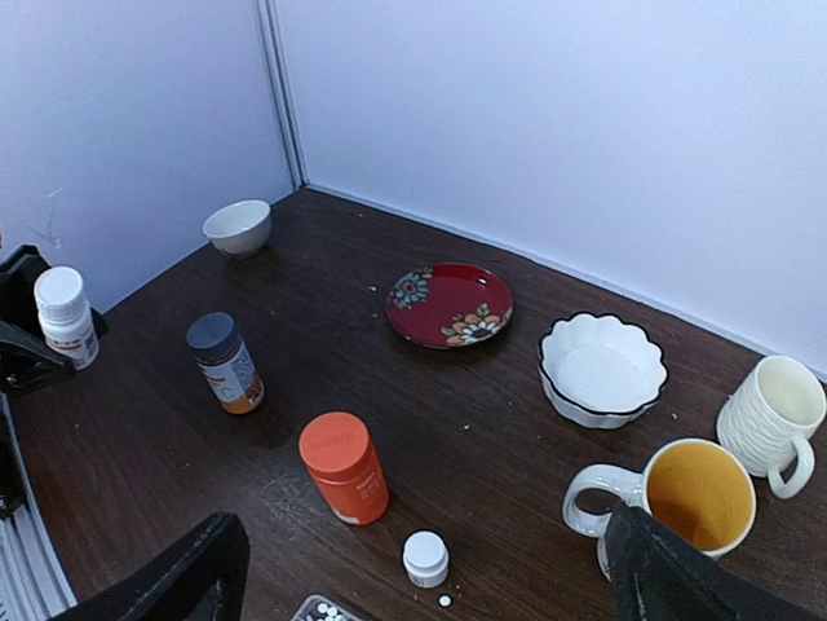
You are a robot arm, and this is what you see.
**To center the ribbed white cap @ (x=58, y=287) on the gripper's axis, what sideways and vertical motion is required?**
Left 19.4 cm / up 2.5 cm.

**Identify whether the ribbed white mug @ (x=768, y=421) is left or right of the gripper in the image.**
Right.

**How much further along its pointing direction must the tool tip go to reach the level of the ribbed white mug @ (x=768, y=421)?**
Around 17.4 cm.

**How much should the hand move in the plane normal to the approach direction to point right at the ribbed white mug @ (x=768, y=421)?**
Right 31.4 cm / down 12.9 cm.

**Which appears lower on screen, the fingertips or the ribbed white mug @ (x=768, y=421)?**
The fingertips.

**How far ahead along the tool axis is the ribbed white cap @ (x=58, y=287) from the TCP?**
Around 10.4 cm.

